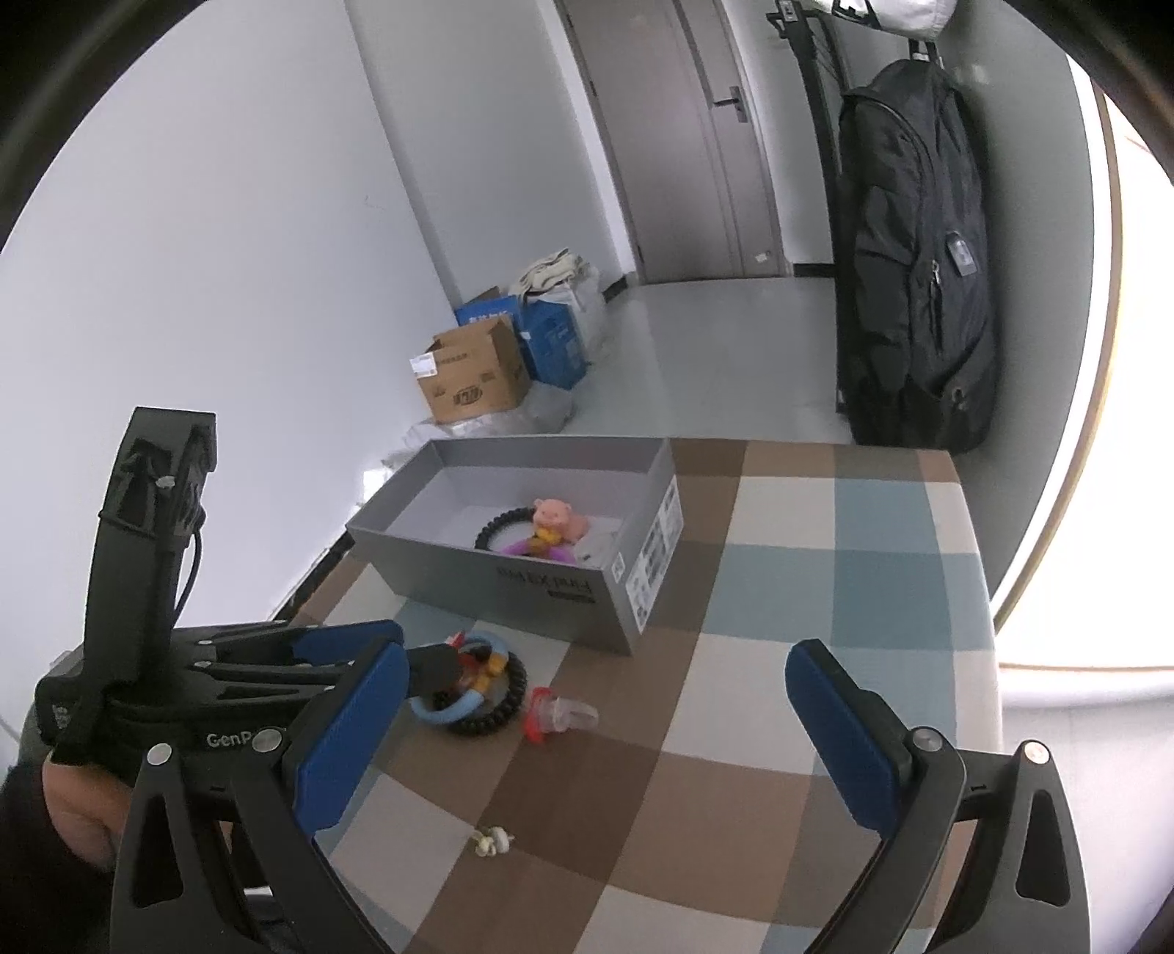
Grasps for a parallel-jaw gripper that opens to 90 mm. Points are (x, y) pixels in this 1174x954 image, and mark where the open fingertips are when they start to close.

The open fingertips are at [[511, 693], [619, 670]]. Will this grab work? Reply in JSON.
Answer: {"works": false, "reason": "blocked"}

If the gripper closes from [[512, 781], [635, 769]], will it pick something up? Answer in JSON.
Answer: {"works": false, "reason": "misses"}

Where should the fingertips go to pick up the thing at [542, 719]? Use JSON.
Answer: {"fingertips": [[511, 728], [625, 706]]}

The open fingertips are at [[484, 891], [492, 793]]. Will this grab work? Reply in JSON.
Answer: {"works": true}

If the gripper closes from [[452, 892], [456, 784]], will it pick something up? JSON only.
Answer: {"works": false, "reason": "misses"}

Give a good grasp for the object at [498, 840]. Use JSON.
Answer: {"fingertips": [[483, 890], [506, 795]]}

